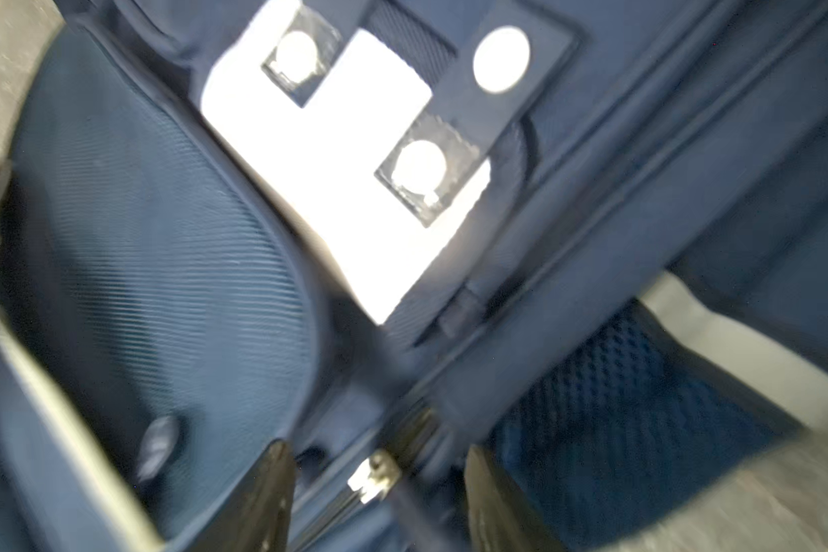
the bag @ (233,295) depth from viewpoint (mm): 121
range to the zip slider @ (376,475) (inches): 4
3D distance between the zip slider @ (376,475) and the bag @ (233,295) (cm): 7
